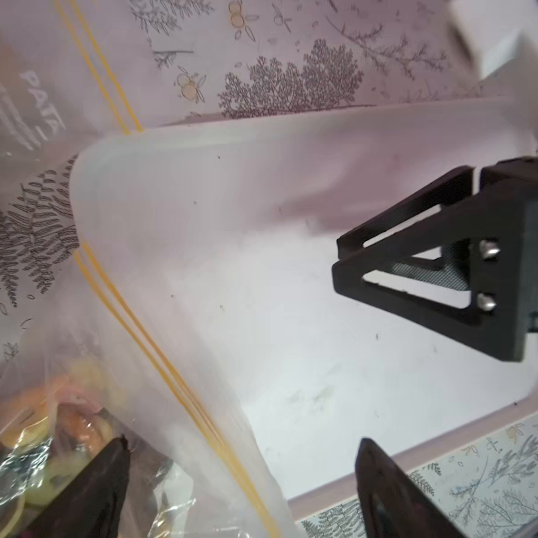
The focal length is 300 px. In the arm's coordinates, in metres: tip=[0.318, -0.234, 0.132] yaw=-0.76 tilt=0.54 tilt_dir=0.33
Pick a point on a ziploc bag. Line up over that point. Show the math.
Ziploc bag: at (92, 383)
Spot straight below the gripper: (199, 358)
Offset right in the picture: about -0.067 m
Offset up in the picture: about -0.010 m
Picture right, in the arm's axes = (cos(yaw), sin(yaw)) = (cos(-0.76), sin(-0.76)) = (0.725, -0.689)
Picture up, in the arm's axes = (-sin(yaw), cos(yaw)) = (0.689, 0.725)
Move = offset right * picture right + offset up * picture up = -0.067 * (0.725, -0.689) + (-0.010) * (0.689, 0.725) = (-0.055, 0.039) m
Target = tip + move = (0.318, -0.234) + (-0.055, 0.039) = (0.263, -0.195) m
Length of the move = sqrt((-0.055)^2 + 0.039^2) = 0.067 m
Already lined up (within 0.02 m)? 0.067 >= 0.02, so no
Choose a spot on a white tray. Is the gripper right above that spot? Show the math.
White tray: at (227, 204)
Spot straight below the gripper: (199, 358)
Offset right in the picture: about 0.018 m
Offset up in the picture: about 0.100 m
Picture right, in the arm's axes = (cos(yaw), sin(yaw)) = (cos(-0.76), sin(-0.76)) = (0.725, -0.689)
Picture up, in the arm's axes = (-sin(yaw), cos(yaw)) = (0.689, 0.725)
Move = offset right * picture right + offset up * picture up = 0.018 * (0.725, -0.689) + 0.100 * (0.689, 0.725) = (0.082, 0.060) m
Target = tip + move = (0.318, -0.234) + (0.082, 0.060) = (0.400, -0.174) m
Length of the move = sqrt(0.082^2 + 0.060^2) = 0.102 m
Lined up (within 0.02 m)? 0.102 >= 0.02, so no
